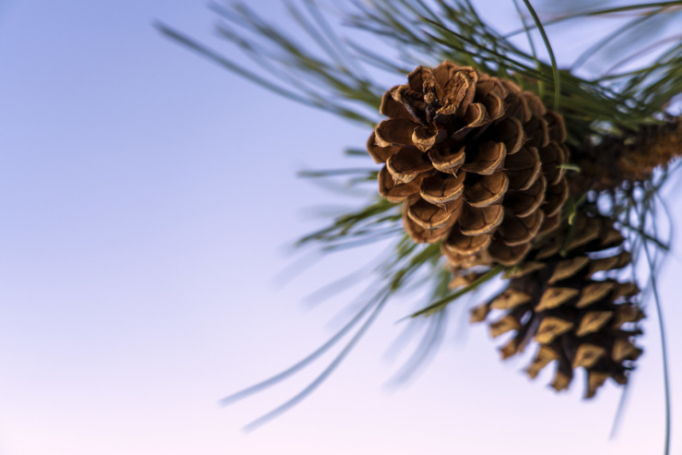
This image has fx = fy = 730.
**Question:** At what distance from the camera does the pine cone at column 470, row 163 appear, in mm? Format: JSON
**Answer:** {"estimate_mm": 224}

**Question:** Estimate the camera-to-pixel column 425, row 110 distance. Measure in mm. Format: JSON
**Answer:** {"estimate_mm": 225}

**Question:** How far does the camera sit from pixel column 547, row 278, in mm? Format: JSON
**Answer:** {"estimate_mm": 261}

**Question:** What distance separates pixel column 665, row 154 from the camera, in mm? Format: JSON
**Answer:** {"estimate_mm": 249}

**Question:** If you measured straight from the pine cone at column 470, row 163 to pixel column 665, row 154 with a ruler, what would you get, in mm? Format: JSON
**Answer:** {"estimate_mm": 75}

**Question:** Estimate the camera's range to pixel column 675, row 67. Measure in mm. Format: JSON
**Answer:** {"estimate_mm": 249}

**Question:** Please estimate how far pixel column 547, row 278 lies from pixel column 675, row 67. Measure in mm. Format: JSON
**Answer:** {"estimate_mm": 83}

